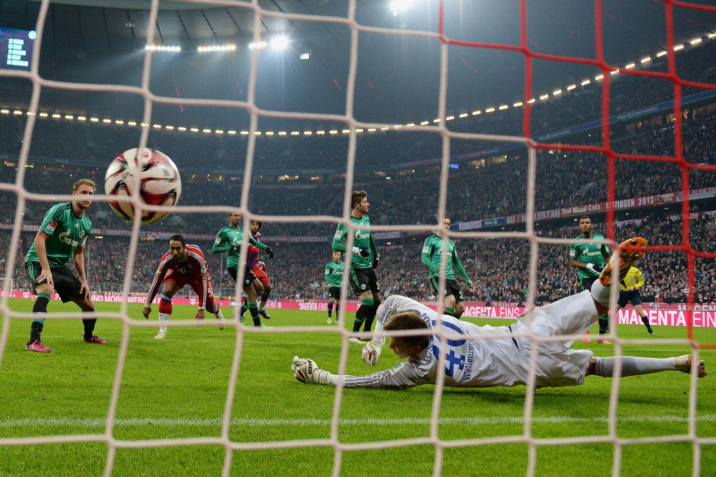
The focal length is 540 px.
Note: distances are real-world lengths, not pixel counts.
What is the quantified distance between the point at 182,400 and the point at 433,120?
3824cm

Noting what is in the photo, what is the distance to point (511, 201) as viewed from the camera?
3034cm

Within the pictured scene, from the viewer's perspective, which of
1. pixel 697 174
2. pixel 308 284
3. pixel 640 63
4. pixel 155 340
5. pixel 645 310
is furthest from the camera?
pixel 308 284

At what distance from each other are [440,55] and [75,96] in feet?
83.7

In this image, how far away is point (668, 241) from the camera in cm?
2122

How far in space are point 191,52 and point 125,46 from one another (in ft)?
12.6

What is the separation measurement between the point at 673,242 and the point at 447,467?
72.2ft

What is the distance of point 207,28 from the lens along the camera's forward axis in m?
29.9

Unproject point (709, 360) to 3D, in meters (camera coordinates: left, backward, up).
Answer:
(-3.91, -6.00, -1.36)

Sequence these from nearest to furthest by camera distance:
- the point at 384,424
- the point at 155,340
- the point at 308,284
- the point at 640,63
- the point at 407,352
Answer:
the point at 384,424
the point at 407,352
the point at 155,340
the point at 640,63
the point at 308,284

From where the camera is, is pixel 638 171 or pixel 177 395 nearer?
pixel 177 395

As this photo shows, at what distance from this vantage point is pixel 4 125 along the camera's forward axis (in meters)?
36.5

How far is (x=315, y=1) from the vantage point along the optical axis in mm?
25234

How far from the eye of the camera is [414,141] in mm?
39000

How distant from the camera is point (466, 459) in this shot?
2500mm

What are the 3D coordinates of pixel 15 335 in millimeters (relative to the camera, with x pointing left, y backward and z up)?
(4475, -7039, -1273)

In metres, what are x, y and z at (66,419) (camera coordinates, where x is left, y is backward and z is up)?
(1.58, -2.93, -0.98)

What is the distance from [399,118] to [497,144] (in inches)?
379

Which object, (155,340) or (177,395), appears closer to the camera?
(177,395)

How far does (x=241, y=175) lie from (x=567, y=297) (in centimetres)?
4017

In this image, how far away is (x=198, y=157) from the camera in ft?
137

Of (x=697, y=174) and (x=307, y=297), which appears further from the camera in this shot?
(x=307, y=297)

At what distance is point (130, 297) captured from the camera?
87.7 feet
